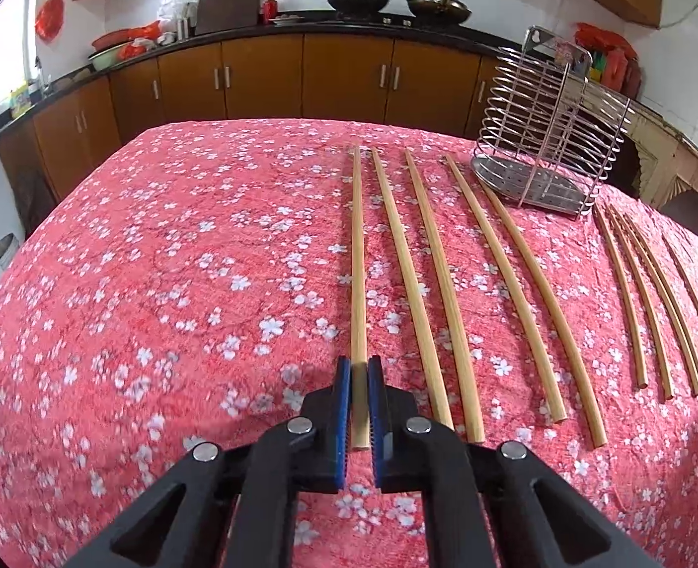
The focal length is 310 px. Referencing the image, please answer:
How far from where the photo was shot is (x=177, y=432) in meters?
0.102

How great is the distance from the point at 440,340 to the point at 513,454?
8.2cm

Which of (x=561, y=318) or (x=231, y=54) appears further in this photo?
(x=231, y=54)

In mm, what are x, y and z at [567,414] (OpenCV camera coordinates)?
(107, 64, 113)

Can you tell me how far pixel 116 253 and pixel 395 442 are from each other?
21.0 cm

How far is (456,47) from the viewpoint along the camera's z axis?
3.028ft

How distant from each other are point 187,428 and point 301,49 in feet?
4.484

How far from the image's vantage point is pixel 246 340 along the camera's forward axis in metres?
0.135

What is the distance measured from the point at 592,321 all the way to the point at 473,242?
0.329 ft

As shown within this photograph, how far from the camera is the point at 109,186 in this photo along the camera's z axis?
0.749 feet

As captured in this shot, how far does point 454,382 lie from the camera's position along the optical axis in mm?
126

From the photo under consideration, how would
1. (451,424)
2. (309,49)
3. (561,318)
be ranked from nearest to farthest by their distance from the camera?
(451,424) < (561,318) < (309,49)

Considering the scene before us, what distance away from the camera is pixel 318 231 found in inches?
7.44

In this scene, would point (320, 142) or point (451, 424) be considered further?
point (320, 142)

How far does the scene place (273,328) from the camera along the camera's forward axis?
0.141 metres

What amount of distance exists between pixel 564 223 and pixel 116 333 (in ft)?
1.144

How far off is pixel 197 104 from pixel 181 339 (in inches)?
59.69

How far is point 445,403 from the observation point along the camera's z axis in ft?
0.373

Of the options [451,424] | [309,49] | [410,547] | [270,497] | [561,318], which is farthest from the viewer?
[309,49]

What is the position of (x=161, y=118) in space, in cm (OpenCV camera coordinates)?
(-98.3, -86.0, 120.7)

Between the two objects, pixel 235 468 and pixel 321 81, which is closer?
pixel 235 468

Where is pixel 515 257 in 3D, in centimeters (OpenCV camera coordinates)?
(11.4, -1.8, 18.8)

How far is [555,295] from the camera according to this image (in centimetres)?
16.6
